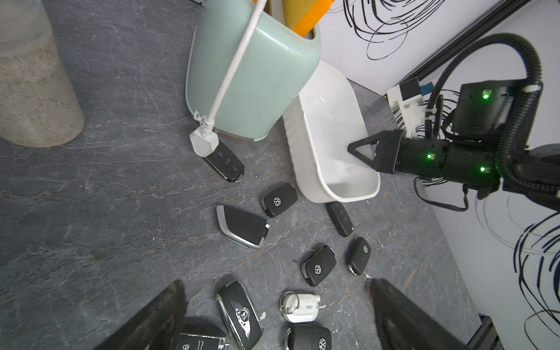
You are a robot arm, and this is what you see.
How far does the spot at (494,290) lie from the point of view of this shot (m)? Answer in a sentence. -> The depth of the spot at (494,290) is 0.541 m.
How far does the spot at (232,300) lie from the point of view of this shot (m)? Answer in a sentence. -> The depth of the spot at (232,300) is 0.212 m.
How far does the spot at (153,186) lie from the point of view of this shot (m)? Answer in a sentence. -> The depth of the spot at (153,186) is 0.229 m.
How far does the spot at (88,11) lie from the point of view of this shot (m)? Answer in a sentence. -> The depth of the spot at (88,11) is 0.263 m.
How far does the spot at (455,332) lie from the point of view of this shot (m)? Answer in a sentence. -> The depth of the spot at (455,332) is 0.442 m.
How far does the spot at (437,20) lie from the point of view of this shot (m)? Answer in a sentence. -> The depth of the spot at (437,20) is 0.574 m.
